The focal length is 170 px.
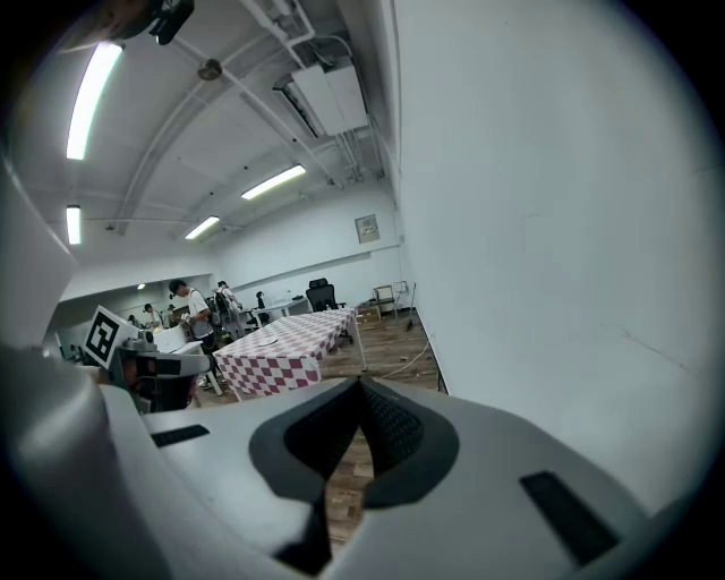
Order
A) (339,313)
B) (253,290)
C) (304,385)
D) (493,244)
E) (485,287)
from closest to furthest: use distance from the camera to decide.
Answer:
(493,244), (485,287), (304,385), (339,313), (253,290)

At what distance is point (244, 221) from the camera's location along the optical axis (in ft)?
12.36

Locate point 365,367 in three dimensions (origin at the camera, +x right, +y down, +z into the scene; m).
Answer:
(0.043, 0.836, 1.851)

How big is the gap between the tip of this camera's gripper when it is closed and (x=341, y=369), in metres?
2.06

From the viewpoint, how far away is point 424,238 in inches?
54.61

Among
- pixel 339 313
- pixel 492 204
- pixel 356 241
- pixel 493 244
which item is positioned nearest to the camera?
pixel 492 204

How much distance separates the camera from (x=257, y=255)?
160.55 inches

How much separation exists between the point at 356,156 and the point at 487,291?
10.520 ft

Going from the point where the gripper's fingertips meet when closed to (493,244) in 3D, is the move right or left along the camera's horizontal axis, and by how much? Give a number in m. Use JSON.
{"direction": "right", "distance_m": 0.375}

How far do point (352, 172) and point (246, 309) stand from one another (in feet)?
14.04

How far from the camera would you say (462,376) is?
83.0 centimetres

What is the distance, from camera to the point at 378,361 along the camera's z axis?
78.47 inches

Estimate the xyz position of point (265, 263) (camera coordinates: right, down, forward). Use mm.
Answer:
(-2487, -793, 4075)

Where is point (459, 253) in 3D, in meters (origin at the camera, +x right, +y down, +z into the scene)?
(0.430, -0.179, 0.682)

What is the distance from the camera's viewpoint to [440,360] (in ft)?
4.77

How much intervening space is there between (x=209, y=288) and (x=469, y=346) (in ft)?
21.50

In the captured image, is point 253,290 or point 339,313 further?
point 253,290

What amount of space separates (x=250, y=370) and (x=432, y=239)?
156.8cm

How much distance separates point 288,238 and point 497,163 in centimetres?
427.0

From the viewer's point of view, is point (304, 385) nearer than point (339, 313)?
Yes

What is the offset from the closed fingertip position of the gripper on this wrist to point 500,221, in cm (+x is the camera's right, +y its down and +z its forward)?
(35.3, -23.4, 23.3)

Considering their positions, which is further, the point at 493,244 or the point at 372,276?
the point at 372,276

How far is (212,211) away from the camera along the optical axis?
2924mm

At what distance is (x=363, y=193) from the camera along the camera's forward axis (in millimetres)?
3411

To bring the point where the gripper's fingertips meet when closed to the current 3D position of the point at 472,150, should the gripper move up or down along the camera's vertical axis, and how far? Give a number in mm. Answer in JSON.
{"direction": "up", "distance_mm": 453}

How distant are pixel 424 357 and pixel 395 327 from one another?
3.609 ft

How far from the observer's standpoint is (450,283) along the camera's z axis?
902 millimetres
